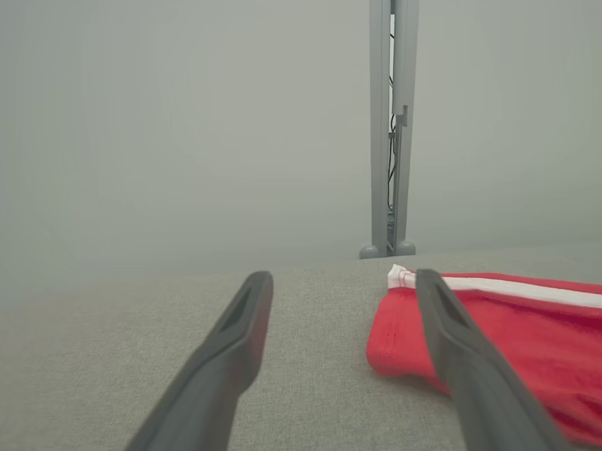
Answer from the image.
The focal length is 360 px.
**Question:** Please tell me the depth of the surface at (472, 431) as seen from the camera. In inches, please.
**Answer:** 2.4

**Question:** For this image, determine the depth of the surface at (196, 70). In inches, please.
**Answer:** 24.0

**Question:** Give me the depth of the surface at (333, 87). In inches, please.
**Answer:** 23.8

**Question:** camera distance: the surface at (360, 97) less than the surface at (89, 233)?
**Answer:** Yes

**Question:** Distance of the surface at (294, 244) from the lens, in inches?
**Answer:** 28.4

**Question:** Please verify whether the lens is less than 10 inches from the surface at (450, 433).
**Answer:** Yes

